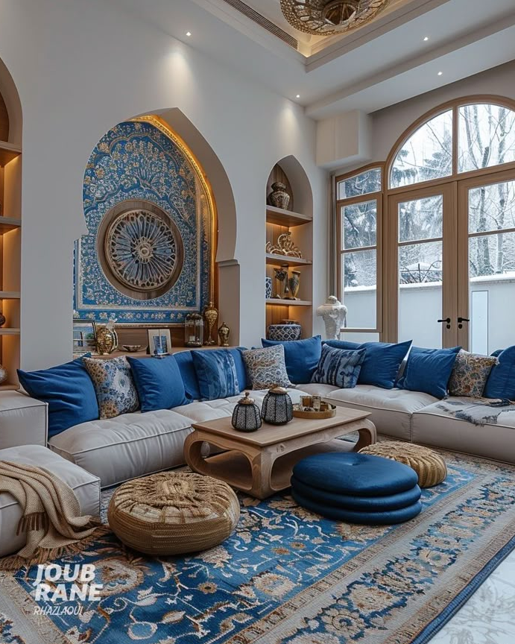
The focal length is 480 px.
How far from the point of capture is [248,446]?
2.68 metres

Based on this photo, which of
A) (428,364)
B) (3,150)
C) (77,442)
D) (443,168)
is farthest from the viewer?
(443,168)

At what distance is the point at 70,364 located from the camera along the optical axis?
3.28 metres

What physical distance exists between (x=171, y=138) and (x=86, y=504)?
3.65 meters

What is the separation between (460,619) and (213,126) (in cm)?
436

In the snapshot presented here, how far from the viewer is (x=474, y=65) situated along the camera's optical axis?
4612mm

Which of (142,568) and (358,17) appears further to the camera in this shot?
(358,17)

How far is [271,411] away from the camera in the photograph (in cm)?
302

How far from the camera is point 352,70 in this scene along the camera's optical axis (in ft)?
16.0

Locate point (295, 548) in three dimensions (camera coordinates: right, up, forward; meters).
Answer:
(0.17, -1.02, 2.17)

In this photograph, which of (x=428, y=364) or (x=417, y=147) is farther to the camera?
(x=417, y=147)

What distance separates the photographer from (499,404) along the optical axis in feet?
12.1

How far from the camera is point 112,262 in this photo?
430 centimetres

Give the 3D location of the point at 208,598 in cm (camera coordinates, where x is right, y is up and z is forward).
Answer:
(-18, -102, 177)

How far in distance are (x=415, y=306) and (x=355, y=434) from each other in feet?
6.27

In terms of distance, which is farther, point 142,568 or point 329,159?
point 329,159

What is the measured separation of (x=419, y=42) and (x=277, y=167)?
2.00m

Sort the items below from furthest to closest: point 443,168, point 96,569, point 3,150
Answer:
point 443,168 > point 3,150 > point 96,569

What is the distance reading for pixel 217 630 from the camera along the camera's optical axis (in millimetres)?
1587

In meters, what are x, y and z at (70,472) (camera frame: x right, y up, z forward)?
(-0.91, -0.73, 2.31)

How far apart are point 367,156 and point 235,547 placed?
4.82m

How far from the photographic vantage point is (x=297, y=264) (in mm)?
5938

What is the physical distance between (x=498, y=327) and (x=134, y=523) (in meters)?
4.10
